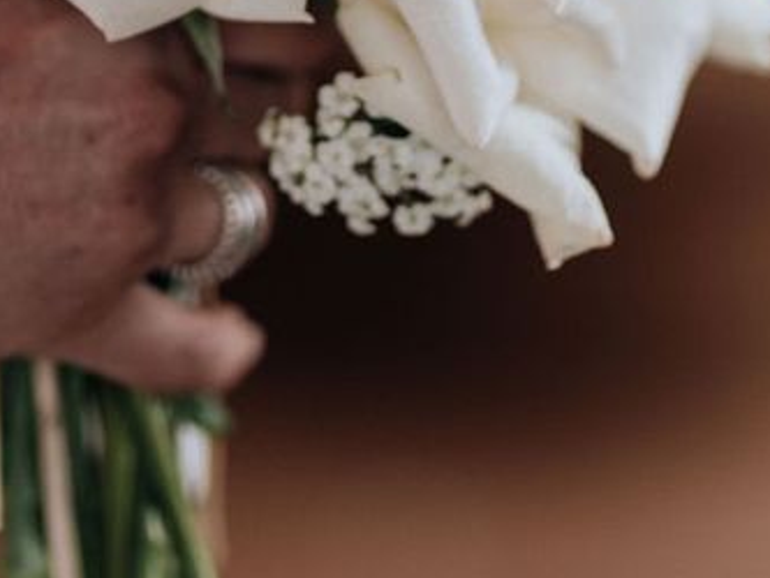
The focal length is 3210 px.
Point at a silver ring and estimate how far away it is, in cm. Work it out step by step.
Pixel: (232, 227)
Opposite edges: (209, 290), (243, 169)
Apparent size = √((243 - 209)² + (290 - 169)²) = 126 px
Real size ≈ 2.5 cm
Distance = focal length × real size / apparent size = 3210 × 2.5 / 126 = 63.7 cm
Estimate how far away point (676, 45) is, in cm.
59.2
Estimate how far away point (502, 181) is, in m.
0.579
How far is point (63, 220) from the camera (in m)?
0.601
